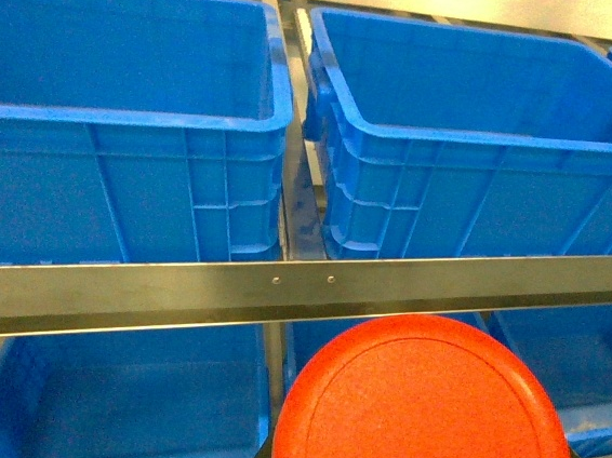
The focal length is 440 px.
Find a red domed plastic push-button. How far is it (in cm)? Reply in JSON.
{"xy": [414, 415], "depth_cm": 6.6}
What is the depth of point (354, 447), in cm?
6.4
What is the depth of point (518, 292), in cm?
47.7
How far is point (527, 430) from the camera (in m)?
0.064
